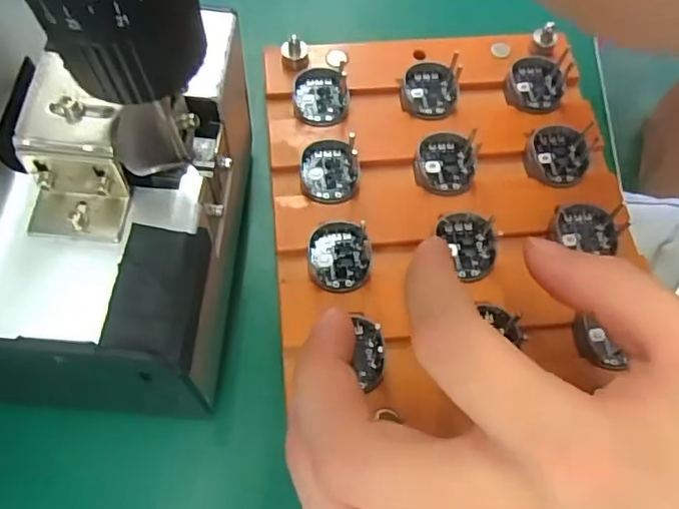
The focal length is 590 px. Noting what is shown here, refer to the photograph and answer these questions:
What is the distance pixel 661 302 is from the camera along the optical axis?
0.171m

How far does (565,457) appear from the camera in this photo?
0.455ft

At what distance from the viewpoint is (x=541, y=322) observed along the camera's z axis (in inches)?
8.93

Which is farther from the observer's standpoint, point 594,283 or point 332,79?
point 332,79

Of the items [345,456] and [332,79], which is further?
[332,79]

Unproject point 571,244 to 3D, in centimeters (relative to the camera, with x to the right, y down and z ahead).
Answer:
(9.4, -0.4, 23.9)

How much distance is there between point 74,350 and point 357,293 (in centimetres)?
10.9

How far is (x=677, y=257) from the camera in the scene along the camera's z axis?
405 millimetres

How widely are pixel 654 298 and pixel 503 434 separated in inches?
2.62

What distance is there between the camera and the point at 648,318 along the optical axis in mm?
170

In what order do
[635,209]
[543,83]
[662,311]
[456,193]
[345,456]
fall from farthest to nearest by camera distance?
[635,209] → [543,83] → [456,193] → [662,311] → [345,456]

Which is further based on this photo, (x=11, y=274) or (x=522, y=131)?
(x=522, y=131)

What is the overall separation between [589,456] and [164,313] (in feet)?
0.364

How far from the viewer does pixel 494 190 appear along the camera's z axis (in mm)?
253

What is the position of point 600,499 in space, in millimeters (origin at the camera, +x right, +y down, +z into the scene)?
(62, 58, 138)

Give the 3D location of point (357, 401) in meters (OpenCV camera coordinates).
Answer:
(0.005, 0.039, 0.156)

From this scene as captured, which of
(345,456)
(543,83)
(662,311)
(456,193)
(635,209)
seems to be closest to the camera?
(345,456)

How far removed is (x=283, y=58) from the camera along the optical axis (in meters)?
0.272

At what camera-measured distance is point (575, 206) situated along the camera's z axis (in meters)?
0.246

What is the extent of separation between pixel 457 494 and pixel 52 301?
0.115 m

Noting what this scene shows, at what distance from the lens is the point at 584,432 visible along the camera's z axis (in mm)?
141

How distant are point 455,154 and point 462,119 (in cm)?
2.2

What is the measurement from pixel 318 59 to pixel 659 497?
0.223 meters
